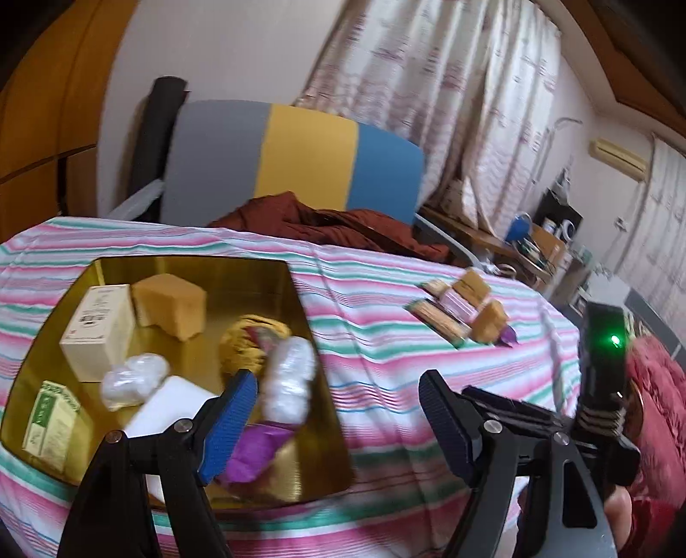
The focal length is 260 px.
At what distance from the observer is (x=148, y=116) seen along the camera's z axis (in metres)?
0.66

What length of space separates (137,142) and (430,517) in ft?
4.32

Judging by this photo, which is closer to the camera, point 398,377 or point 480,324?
point 398,377

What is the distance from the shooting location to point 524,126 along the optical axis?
1142 millimetres

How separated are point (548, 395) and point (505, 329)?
0.476 ft

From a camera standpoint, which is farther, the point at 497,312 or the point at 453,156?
the point at 453,156

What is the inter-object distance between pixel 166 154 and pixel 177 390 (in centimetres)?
105.6

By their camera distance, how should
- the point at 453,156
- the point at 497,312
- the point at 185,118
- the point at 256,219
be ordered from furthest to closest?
the point at 453,156
the point at 185,118
the point at 256,219
the point at 497,312

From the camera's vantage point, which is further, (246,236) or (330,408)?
(246,236)

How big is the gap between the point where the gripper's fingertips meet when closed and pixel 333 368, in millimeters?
137

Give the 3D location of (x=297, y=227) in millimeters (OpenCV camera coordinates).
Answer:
(-96, -175, 620)

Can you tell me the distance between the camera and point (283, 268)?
317 mm

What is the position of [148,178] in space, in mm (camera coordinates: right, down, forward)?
(-760, -490, 779)

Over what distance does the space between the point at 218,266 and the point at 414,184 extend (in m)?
1.09

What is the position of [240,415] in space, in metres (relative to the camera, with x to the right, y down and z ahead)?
(-0.039, 0.047, 0.095)

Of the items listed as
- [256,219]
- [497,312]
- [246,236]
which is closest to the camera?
[497,312]

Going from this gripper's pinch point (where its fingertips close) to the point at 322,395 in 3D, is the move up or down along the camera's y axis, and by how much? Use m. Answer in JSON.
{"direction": "down", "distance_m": 0.036}

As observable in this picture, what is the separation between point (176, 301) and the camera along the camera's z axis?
220 mm

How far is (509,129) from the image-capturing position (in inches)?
44.61

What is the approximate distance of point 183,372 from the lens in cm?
21.0

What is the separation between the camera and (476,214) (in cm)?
136.1

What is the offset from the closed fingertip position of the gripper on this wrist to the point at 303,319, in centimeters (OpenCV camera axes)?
(-3.1, -1.6, 11.4)

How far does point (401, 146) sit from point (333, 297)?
101.8 cm

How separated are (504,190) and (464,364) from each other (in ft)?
5.50

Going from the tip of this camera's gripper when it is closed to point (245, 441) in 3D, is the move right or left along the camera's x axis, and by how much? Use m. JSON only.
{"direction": "left", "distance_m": 0.054}

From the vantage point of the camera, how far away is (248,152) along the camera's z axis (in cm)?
82.9

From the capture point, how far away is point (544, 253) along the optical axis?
68.19 inches
